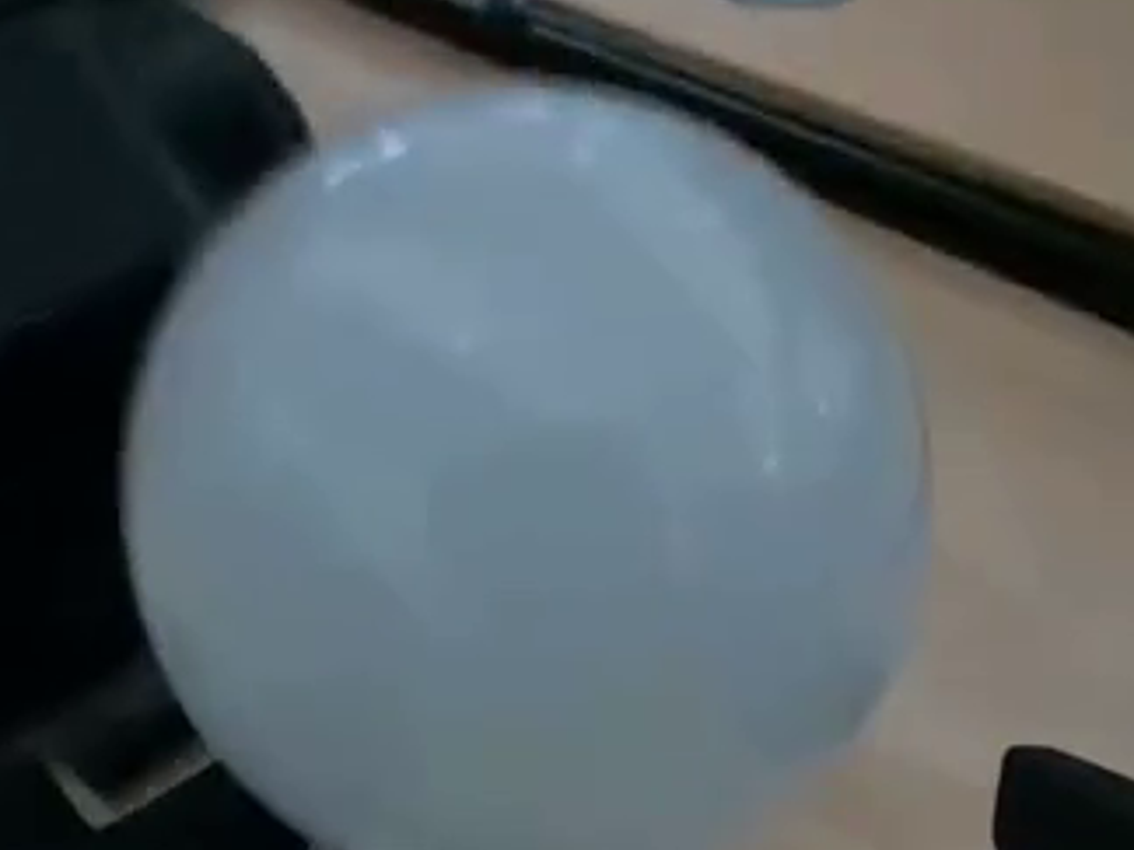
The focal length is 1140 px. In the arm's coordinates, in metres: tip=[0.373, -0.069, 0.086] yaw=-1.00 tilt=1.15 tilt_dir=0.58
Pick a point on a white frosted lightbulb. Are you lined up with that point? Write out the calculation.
White frosted lightbulb: at (523, 505)
Spot straight below the gripper: (660, 777)
Error right in the image ≈ -0.011 m
Error up in the image ≈ -0.012 m, ignoring height (the point only appears above the landing spot because of the viewpoint)
Image right, in the arm's axes = (cos(yaw), sin(yaw)) = (cos(-1.00), sin(-1.00)) = (0.540, -0.841)
Image up, in the arm's axes = (-sin(yaw), cos(yaw)) = (0.841, 0.540)
Move = error right * image right + error up * image up = -0.011 * (0.540, -0.841) + (-0.012) * (0.841, 0.540) = (-0.016, 0.003) m
Goal = tip + move = (0.373, -0.069) + (-0.016, 0.003) = (0.357, -0.066) m
Distance to move = sqrt((-0.016)^2 + 0.003^2) = 0.016 m
Lined up (within 0.02 m)? 0.016 < 0.02, so yes
